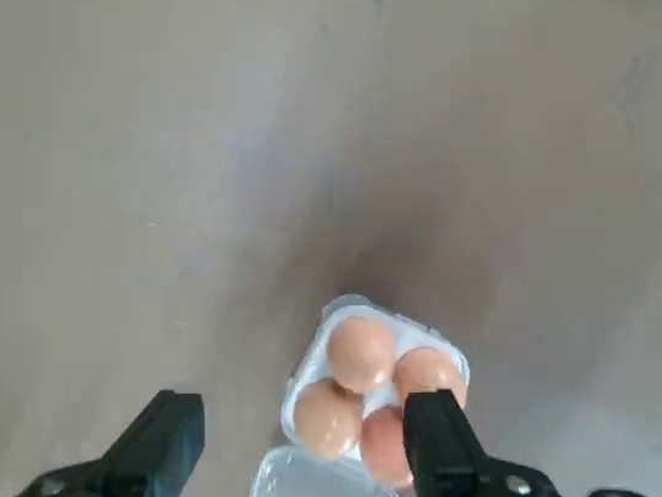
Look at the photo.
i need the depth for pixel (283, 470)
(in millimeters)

approx. 293 mm

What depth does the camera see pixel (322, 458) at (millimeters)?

approx. 307 mm

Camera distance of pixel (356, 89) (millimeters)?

approx. 293 mm

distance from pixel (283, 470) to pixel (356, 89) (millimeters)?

approx. 243 mm

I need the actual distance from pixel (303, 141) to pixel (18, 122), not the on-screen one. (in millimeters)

approx. 169 mm

